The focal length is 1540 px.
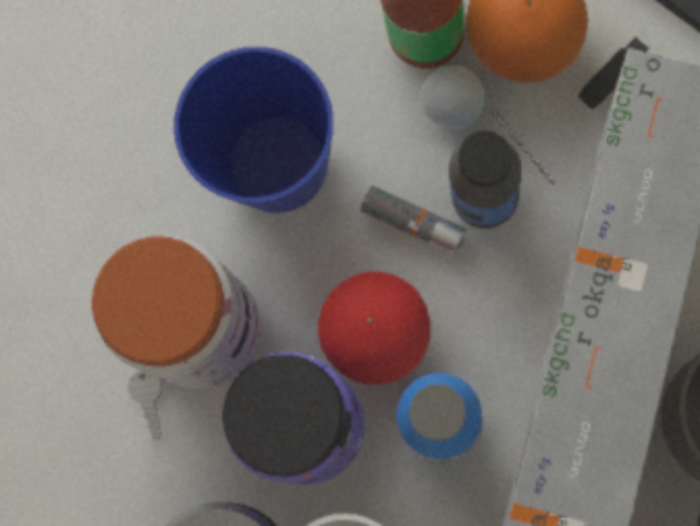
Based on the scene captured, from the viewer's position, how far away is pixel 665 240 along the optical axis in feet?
2.52

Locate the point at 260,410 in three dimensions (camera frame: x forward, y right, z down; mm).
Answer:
(837, -48, 79)

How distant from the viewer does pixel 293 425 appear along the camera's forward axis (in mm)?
834

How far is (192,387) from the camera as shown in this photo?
949 mm

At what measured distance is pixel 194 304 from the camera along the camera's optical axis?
83.2 cm

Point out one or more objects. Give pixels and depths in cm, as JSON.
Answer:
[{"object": "cup", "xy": [256, 127], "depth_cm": 98.0}]

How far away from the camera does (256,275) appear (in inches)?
38.17

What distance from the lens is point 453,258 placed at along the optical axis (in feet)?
3.15

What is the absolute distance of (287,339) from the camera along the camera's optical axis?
96.2 cm

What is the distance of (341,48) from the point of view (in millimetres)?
988

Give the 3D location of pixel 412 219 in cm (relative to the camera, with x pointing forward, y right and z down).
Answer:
(94.8, 3.8, -2.7)
